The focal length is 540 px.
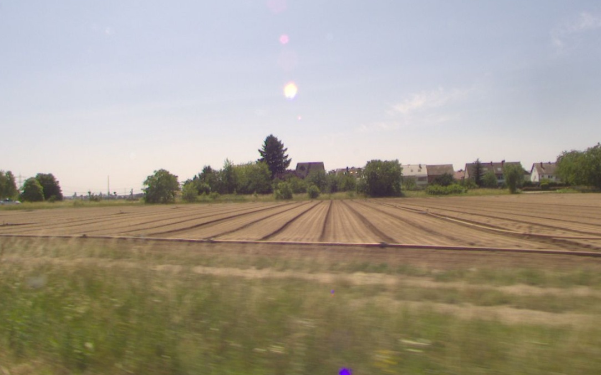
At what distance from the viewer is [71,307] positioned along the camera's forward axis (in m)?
5.91

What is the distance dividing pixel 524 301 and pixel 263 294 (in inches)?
130

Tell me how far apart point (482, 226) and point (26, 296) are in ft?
66.6

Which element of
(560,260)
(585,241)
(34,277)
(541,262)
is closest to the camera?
(34,277)

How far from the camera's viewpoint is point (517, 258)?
1129cm

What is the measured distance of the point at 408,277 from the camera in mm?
7637

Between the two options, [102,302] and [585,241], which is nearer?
[102,302]

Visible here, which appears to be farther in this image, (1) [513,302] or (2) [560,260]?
(2) [560,260]

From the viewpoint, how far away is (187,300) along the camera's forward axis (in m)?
6.48

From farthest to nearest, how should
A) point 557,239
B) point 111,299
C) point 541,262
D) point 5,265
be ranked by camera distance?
point 557,239
point 541,262
point 5,265
point 111,299

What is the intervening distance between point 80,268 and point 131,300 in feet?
8.12

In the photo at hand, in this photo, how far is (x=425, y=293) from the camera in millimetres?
7403

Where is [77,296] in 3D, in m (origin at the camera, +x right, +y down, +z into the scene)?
(-2.63, 1.24, 6.47)

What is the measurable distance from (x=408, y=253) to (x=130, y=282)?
7.89 metres

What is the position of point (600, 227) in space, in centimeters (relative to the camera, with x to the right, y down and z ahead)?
(1208, 154, 2161)

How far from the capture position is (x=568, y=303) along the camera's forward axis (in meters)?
6.47

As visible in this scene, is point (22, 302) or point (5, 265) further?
point (5, 265)

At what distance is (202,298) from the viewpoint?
6278mm

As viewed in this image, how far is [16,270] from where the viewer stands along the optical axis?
281 inches

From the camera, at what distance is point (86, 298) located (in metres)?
6.65

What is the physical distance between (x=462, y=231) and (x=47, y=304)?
1706cm

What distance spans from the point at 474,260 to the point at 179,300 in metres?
6.42

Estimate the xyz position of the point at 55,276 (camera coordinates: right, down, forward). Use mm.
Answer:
(-3343, 1165, 7485)
